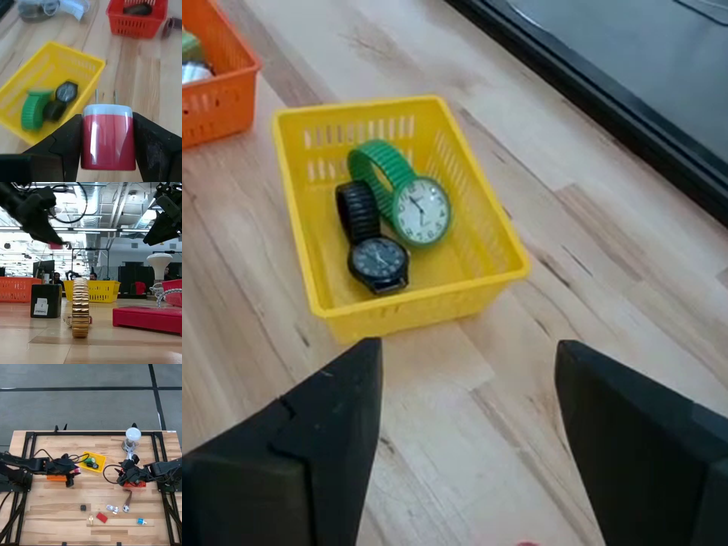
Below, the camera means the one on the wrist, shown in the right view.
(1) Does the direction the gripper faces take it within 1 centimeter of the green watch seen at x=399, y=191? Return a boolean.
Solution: False
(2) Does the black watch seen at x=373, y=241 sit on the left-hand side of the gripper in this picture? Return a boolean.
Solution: True
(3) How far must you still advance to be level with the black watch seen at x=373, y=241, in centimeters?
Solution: 19.7 centimeters
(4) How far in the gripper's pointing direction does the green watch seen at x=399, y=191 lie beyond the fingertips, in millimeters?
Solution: 205 millimeters
